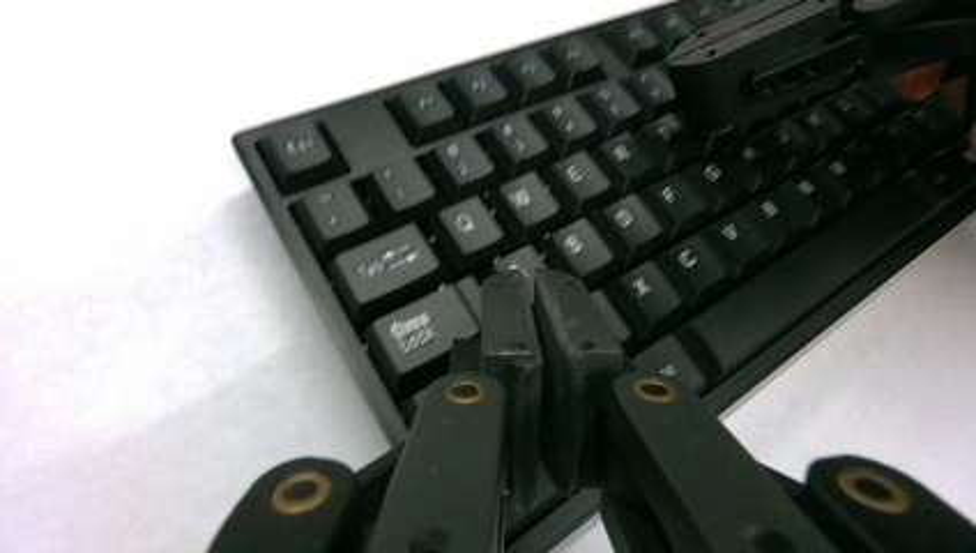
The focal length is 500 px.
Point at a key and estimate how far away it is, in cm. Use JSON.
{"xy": [385, 270], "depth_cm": 12.1}
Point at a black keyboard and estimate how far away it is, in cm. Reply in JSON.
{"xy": [523, 162], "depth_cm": 14.3}
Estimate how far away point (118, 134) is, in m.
0.148
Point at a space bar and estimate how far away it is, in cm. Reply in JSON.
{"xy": [726, 335], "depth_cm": 13.2}
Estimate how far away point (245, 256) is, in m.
0.138
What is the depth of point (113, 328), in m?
0.123
